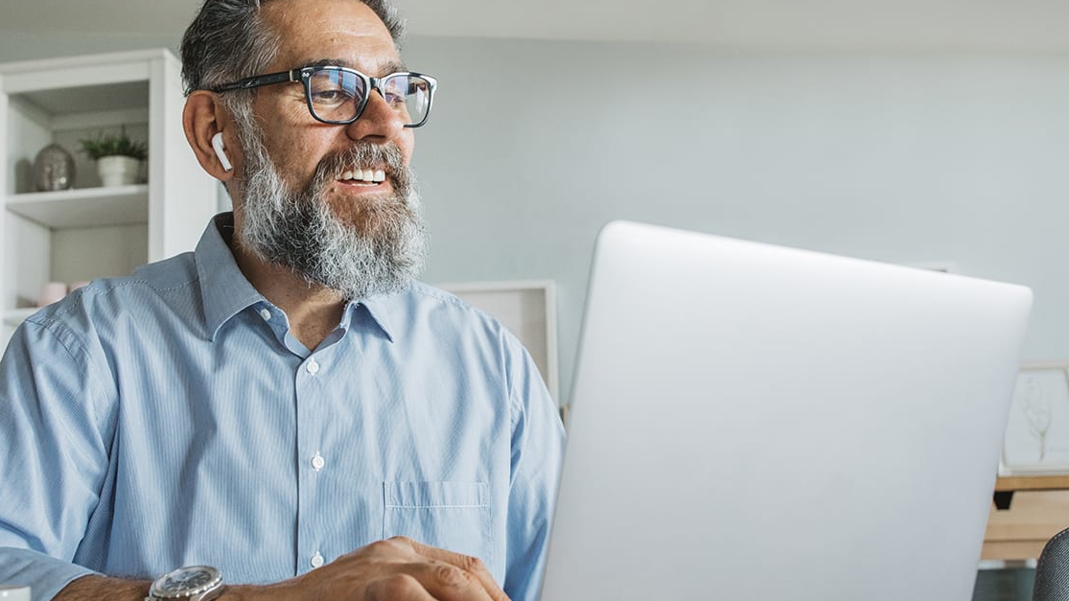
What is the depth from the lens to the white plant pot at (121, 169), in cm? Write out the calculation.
Opposite edges: (97, 170), (140, 170)
Actual span across the view: about 12.6 cm
Span in the image = 140 - 97 = 43 px
Focal length: about 1090 px
Depth = focal length * actual span / span in the image = 1090 * 12.6 / 43 = 319.4 cm
